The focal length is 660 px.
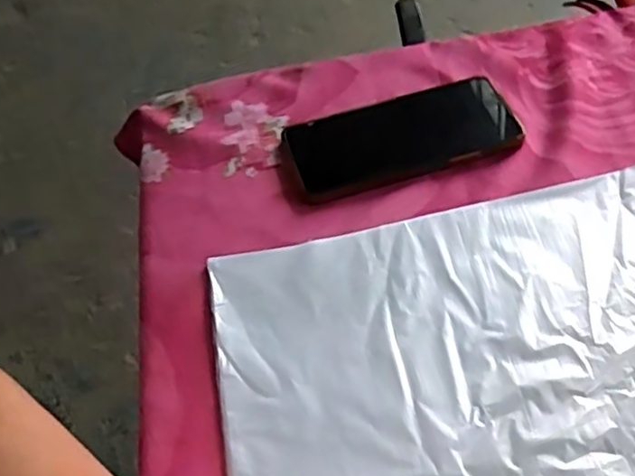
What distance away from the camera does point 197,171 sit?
493 millimetres

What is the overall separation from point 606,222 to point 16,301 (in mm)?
1154

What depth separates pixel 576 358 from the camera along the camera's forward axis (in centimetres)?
35.2

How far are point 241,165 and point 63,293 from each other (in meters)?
0.862

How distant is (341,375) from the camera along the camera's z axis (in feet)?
1.207

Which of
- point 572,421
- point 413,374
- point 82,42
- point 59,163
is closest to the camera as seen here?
point 572,421

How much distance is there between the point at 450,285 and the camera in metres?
0.395

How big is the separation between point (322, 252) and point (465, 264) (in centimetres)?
9.1

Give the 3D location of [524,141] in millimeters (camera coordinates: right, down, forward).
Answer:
(144, -67, 453)

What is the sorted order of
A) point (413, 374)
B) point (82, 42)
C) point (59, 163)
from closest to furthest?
point (413, 374) → point (59, 163) → point (82, 42)

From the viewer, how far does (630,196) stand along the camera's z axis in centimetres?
41.1

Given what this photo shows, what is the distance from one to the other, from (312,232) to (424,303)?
0.295ft

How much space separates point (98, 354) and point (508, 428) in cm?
93.2

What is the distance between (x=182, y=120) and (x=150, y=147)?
0.033m

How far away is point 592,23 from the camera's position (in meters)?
0.526

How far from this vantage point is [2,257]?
1258mm

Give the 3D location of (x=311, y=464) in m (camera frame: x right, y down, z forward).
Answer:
(-0.003, 0.119, 0.341)

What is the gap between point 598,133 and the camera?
17.92 inches

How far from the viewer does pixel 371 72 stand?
0.532m

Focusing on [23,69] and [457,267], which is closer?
[457,267]

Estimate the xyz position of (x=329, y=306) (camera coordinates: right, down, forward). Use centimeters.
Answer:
(0.7, 4.2, 39.5)

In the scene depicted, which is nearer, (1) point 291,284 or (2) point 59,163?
(1) point 291,284

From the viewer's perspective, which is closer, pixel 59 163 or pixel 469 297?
pixel 469 297
